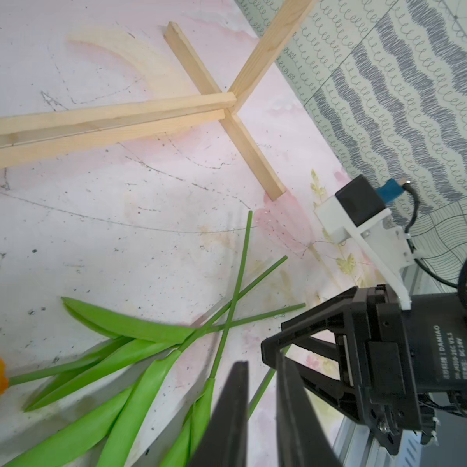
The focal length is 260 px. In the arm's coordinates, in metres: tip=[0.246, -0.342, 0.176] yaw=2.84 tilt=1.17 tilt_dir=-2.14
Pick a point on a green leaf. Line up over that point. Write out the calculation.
Green leaf: pixel (126, 427)
Going straight down, the gripper lands at: (152, 403)
Error right in the image ≈ -0.017 m
Error up in the image ≈ -0.014 m
Image right, in the arm's axes = (cos(yaw), sin(yaw)) = (cos(2.84), sin(2.84)) = (-0.955, 0.297)
Image up, in the arm's axes = (-sin(yaw), cos(yaw)) = (-0.297, -0.955)
Move = error right × image right + error up × image up = -0.017 × (-0.955, 0.297) + (-0.014) × (-0.297, -0.955) = (0.020, 0.008) m
New position = tip + move = (0.246, -0.342) + (0.020, 0.008) = (0.266, -0.334) m
Distance to move = √(0.020² + 0.008²) = 0.022 m
Lined up to begin with (within 0.02 m)? 0.022 ≥ 0.02, so no
